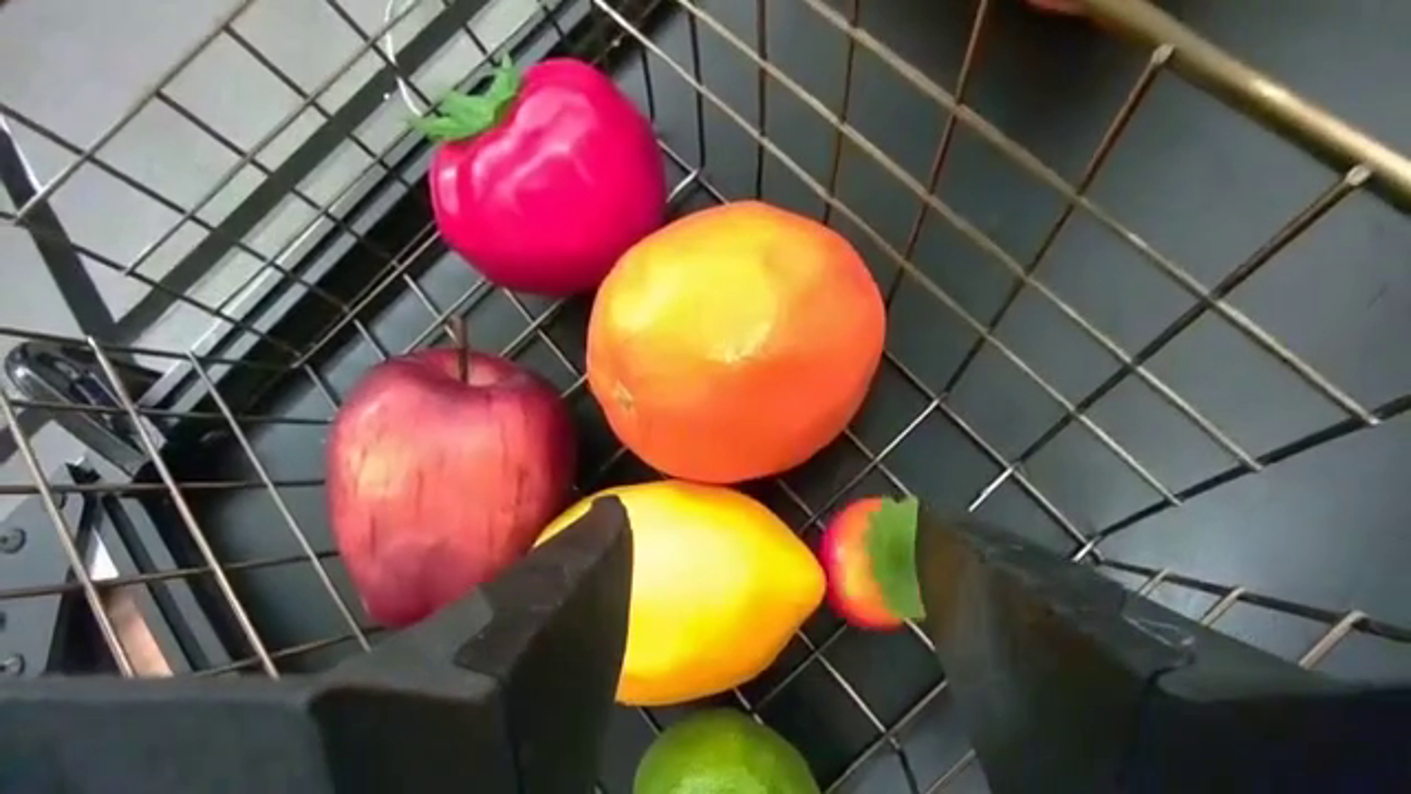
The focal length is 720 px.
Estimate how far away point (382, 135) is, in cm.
26.9
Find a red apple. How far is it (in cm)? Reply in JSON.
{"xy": [446, 479], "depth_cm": 17.5}
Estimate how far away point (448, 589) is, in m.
0.18
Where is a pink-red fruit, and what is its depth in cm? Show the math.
Pixel: (547, 173)
Opposite edges: (457, 251), (625, 97)
Size in pixels = sqrt((625 - 457)^2 + (251 - 97)^2) = 228 px
Physical size: about 6.6 cm
Distance from the camera = focal length * physical size / size in pixels = 720 * 6.6 / 228 = 20.8 cm
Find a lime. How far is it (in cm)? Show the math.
Pixel: (726, 757)
Opposite edges: (647, 750), (796, 750)
Size in pixels = 796 - 647 = 149 px
Physical size: about 3.7 cm
Distance from the camera = focal length * physical size / size in pixels = 720 * 3.7 / 149 = 17.9 cm
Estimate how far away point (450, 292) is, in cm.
26.4
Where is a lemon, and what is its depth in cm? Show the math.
Pixel: (702, 583)
Opposite edges: (643, 483), (743, 682)
Size in pixels = sqrt((743 - 643)^2 + (682 - 483)^2) = 223 px
Physical size: about 5.4 cm
Distance from the camera = focal length * physical size / size in pixels = 720 * 5.4 / 223 = 17.4 cm
